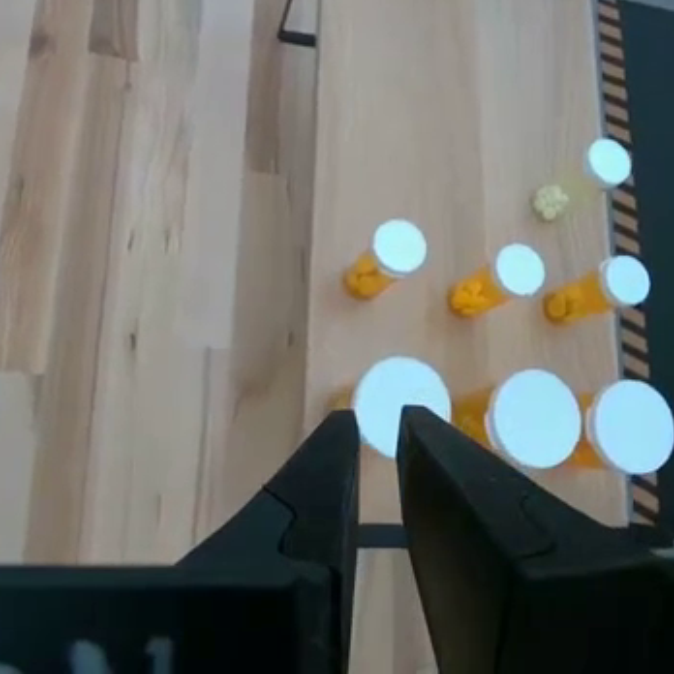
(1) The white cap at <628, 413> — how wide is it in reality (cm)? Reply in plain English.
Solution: The real width of the white cap at <628, 413> is roughly 4.5 centimeters.
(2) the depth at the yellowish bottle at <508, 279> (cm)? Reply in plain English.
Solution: The depth of the yellowish bottle at <508, 279> is 31.0 centimeters.
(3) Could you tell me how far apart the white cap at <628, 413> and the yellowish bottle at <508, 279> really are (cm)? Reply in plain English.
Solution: distance from the white cap at <628, 413> to the yellowish bottle at <508, 279> is roughly 8.6 centimeters
